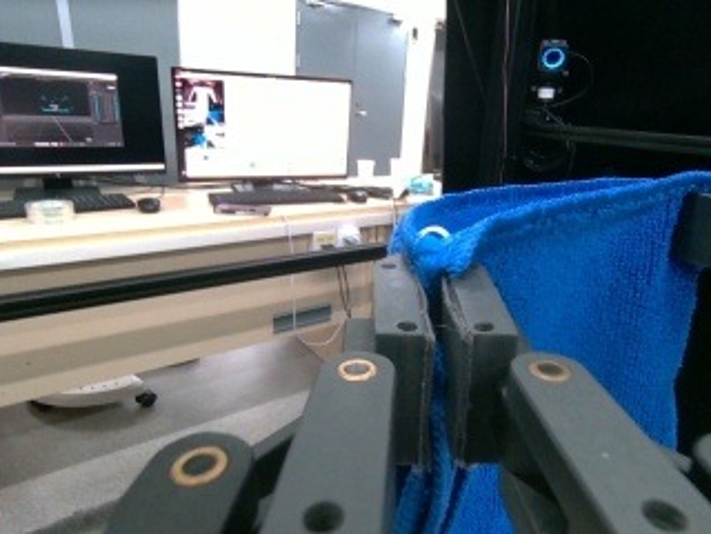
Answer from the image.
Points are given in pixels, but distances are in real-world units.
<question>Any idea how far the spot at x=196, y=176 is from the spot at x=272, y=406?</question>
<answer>around 86cm</answer>
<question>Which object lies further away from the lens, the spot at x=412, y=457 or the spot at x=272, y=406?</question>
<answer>the spot at x=272, y=406</answer>
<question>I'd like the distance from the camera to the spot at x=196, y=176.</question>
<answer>around 165cm</answer>
